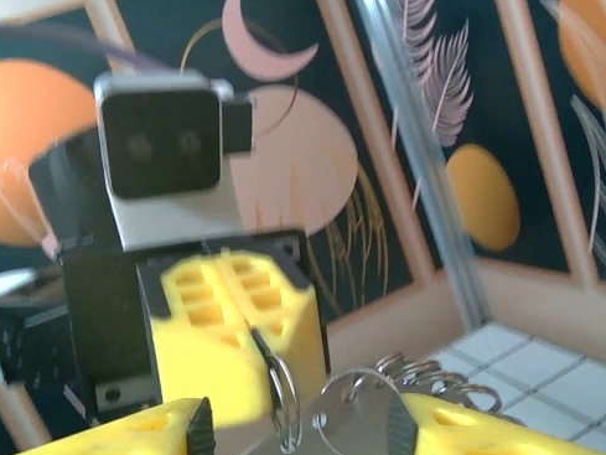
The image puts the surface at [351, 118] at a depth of 0.842 m.
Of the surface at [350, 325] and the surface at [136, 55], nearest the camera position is the surface at [136, 55].
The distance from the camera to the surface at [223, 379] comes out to 0.123 m.
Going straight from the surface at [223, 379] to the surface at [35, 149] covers 0.693 m.
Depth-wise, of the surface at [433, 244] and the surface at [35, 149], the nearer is the surface at [35, 149].
